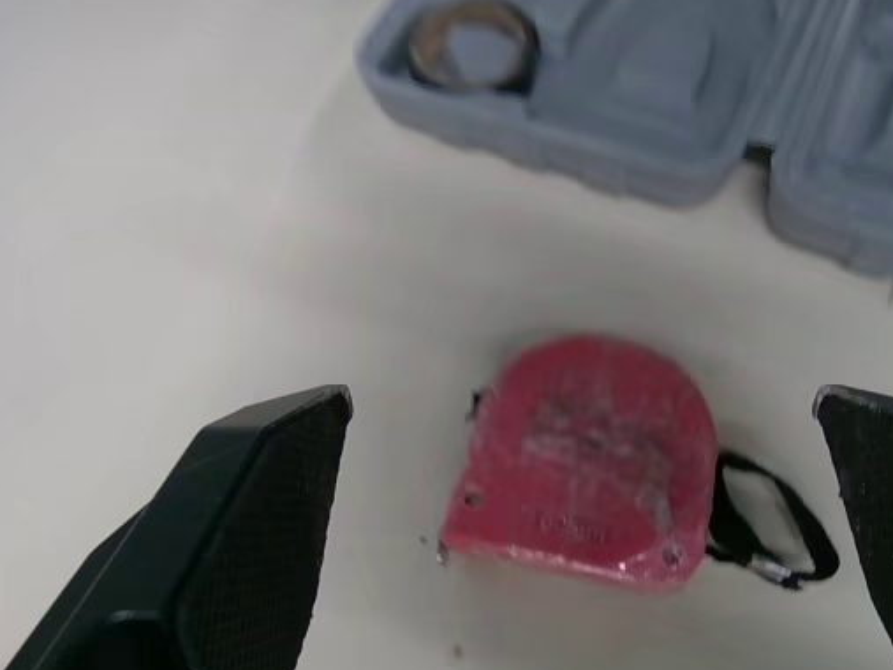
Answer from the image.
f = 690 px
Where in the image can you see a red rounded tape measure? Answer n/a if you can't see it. (580, 468)
